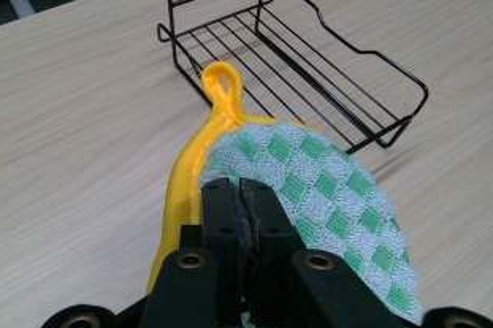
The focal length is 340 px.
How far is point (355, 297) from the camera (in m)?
0.06
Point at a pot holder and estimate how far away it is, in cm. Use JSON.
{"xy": [263, 149], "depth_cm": 14.2}
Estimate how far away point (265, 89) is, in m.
0.34
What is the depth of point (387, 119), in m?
0.32
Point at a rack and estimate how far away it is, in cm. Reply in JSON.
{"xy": [319, 83], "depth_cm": 34.5}
